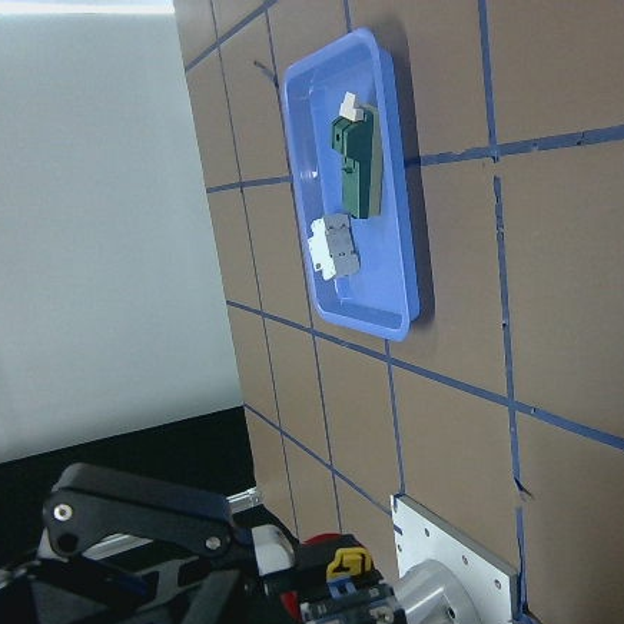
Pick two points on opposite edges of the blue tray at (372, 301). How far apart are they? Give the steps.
Physical size ≈ 33.2 cm
Edges: (332, 43), (367, 332)
Size in the image = √((367 − 332)² + (332 − 43)²) = 291 px
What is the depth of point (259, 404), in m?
1.403
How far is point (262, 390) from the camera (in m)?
1.371
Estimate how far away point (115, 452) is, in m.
1.831
